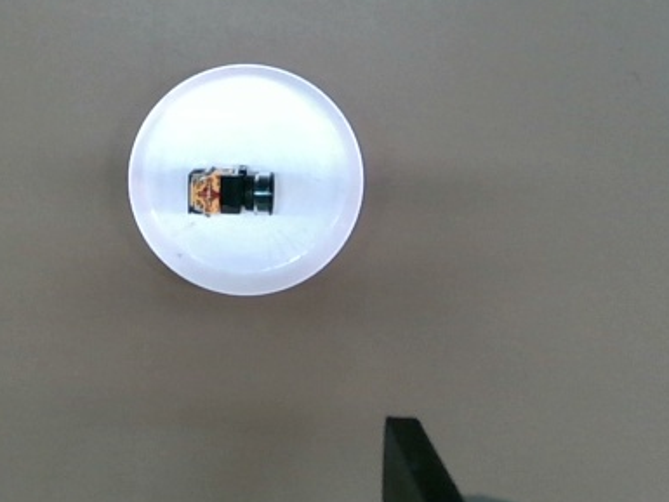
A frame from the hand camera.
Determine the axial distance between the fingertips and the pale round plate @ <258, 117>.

38.1 cm ahead.

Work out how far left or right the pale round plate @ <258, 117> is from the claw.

From here, 3.1 cm to the right.

